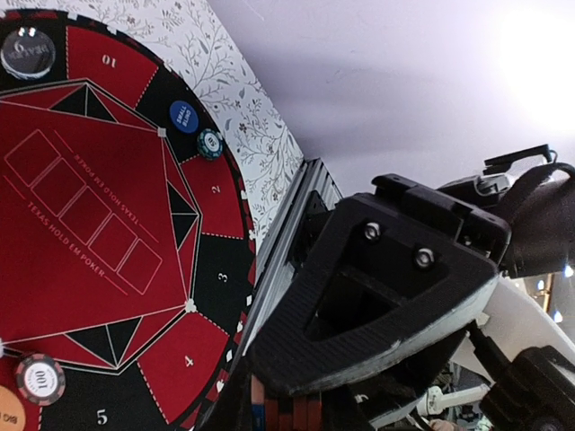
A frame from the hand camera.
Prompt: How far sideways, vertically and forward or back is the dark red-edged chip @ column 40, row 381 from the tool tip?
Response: Left by 0.176 metres, down by 0.087 metres and forward by 0.018 metres

